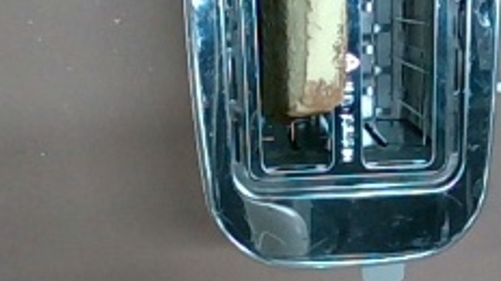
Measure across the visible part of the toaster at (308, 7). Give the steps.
Actual span ≈ 15.3 cm
Opposite edges: (184, 10), (497, 3)
Span in the image = √((497 − 184)² + (10 − 3)²) = 313 px
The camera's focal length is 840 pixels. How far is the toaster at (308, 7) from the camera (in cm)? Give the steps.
Depth = focal length × actual span / span in the image = 840 × 15.3 / 313 = 41.1 cm
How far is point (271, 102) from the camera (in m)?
0.434
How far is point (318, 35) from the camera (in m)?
0.390
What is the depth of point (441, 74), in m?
0.421
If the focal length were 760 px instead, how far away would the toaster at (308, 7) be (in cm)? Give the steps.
Depth = focal length × actual span / span in the image = 760 × 15.3 / 313 = 37.2 cm
